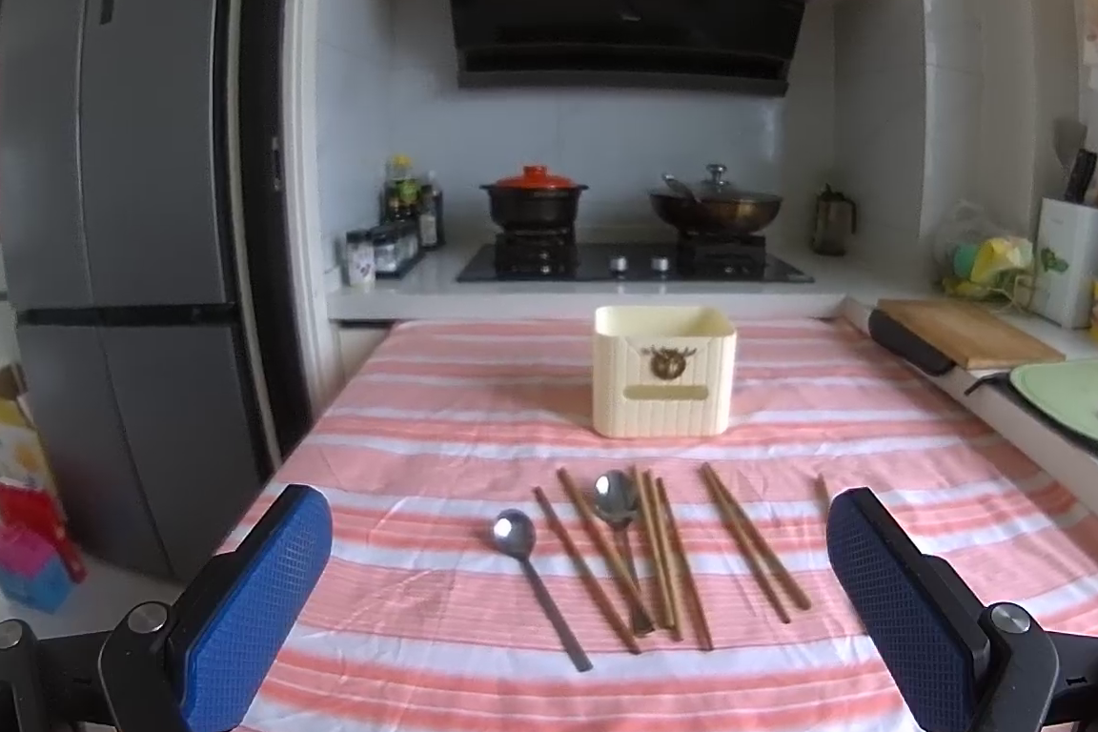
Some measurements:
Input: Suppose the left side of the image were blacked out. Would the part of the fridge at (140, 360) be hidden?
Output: yes
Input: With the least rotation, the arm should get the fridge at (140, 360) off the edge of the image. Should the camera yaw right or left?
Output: right
